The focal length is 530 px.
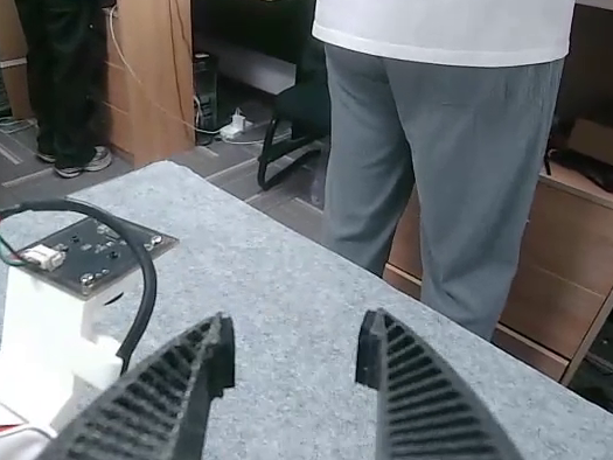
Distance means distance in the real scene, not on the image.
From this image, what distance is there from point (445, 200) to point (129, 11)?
4.208ft

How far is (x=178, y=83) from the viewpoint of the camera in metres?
1.86

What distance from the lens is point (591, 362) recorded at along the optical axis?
1286 mm

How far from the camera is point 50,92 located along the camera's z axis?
5.547ft

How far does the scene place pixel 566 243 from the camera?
101.9cm

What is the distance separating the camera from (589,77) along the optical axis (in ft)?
3.51

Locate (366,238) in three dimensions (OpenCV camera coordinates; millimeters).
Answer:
(105, 16, 943)

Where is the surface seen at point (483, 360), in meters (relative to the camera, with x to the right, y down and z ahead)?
(0.168, 0.124, 0.516)

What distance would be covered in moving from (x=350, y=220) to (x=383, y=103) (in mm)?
223

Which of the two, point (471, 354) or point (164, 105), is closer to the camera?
point (471, 354)

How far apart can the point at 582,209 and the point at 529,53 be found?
0.48 m

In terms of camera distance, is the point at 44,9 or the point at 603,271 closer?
the point at 603,271

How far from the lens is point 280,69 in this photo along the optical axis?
7.093ft

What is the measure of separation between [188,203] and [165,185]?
0.05 metres

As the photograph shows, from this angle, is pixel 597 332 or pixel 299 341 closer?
pixel 299 341

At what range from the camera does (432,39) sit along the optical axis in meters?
0.60

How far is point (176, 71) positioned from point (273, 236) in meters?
1.40

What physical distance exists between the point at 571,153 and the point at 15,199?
1.57m

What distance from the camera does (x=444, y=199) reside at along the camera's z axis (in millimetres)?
759

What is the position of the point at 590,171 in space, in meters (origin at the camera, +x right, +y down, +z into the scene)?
(0.529, -0.110, 1.030)

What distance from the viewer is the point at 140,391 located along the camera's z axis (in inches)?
3.83

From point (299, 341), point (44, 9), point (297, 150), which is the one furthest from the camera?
point (297, 150)

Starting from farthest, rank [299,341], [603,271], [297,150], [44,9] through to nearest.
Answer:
[297,150] > [44,9] > [603,271] > [299,341]
